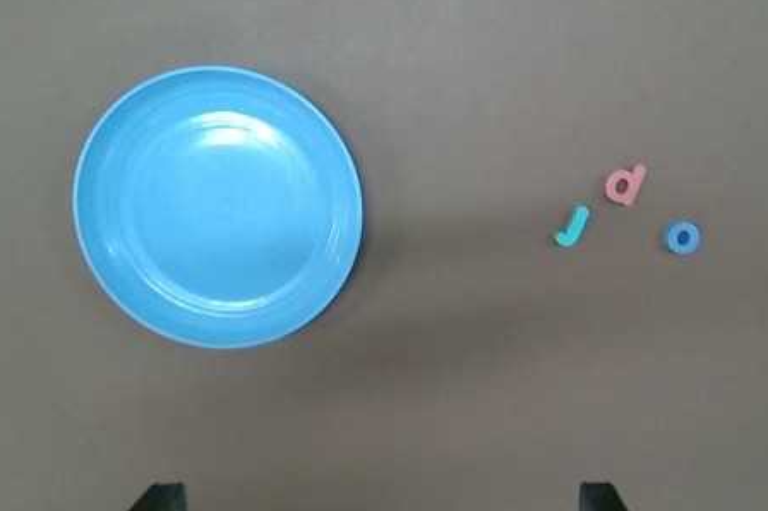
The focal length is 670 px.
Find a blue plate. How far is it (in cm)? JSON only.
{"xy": [222, 216], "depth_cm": 47.9}
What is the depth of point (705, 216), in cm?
51.3
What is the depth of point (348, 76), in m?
0.47
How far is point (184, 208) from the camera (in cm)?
47.5
